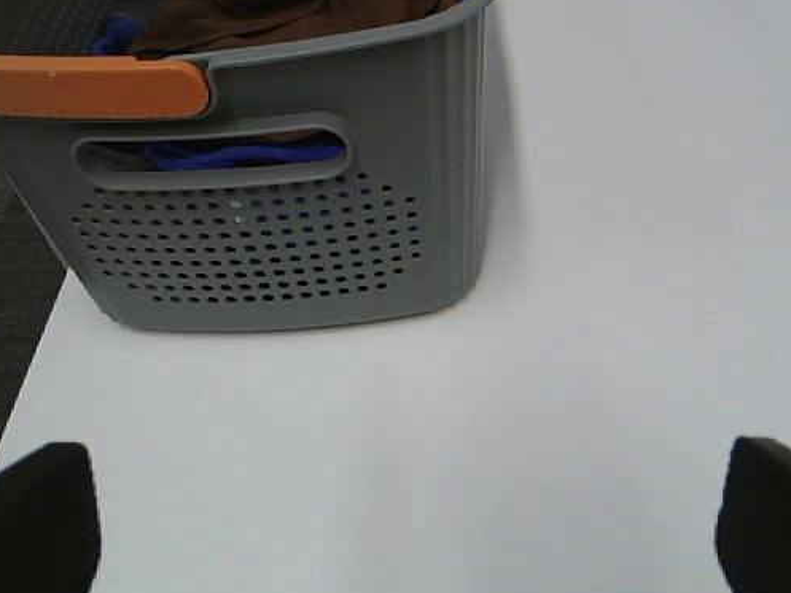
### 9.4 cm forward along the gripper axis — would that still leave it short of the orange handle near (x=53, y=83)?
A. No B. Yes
B

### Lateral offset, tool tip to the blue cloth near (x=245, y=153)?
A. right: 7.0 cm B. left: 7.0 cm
B

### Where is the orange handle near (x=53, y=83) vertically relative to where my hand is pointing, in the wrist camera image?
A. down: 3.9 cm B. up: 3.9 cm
B

